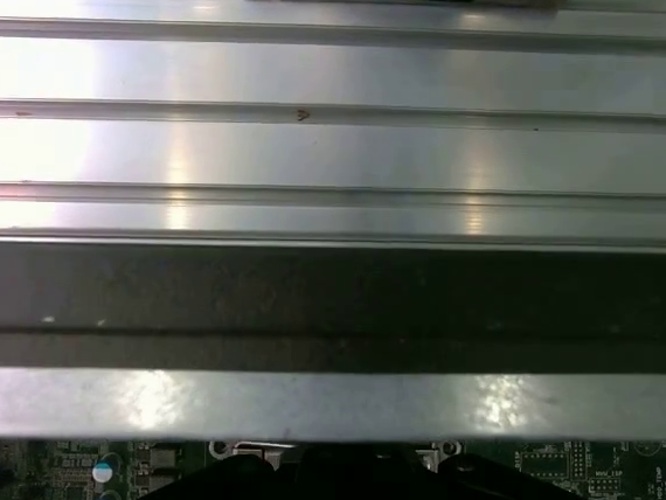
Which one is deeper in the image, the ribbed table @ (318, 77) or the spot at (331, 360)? The ribbed table @ (318, 77).
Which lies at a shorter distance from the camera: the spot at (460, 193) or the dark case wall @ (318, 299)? The dark case wall @ (318, 299).
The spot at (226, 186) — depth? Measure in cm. ~22.5 centimeters.
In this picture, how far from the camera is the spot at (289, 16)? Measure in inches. ~8.8 inches.
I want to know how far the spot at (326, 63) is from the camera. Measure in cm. ~22.5 centimeters.
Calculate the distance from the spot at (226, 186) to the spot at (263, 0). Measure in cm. ~9.4 centimeters.
